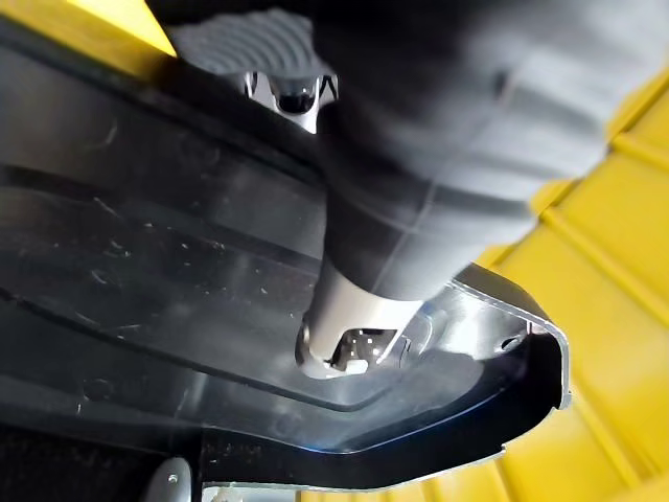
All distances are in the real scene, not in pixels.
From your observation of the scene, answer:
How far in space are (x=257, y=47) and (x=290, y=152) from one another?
0.097 feet

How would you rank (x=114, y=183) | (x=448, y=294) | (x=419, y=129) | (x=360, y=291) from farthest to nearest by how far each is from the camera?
1. (x=448, y=294)
2. (x=114, y=183)
3. (x=360, y=291)
4. (x=419, y=129)

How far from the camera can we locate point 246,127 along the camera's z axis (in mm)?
94

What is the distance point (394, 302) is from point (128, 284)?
0.110 metres

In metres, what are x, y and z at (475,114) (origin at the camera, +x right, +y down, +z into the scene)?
(0.018, -0.020, 0.044)

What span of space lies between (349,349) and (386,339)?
0.011 m

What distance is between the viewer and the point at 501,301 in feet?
0.427

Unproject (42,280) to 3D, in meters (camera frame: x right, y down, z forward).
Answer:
(-0.120, 0.008, 0.126)

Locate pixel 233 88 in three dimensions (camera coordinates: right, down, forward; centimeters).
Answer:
(-3.7, -5.7, 10.6)

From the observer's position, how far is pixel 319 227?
11.1 cm

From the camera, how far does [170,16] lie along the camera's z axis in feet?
0.277

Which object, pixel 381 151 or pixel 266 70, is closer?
pixel 381 151

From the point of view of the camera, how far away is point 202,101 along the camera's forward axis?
91 mm

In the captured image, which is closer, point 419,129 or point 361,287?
point 419,129

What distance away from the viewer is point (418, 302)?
7.9 cm

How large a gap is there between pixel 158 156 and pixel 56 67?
3.0 cm

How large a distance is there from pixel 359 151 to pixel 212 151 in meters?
0.060

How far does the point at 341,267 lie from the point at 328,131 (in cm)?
3.0

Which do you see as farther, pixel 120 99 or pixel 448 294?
pixel 448 294

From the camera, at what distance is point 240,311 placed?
14.2cm

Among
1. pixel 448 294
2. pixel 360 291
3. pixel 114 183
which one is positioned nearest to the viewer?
pixel 360 291

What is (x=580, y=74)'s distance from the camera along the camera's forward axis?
4.2 cm

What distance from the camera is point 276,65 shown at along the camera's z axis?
3.08 inches
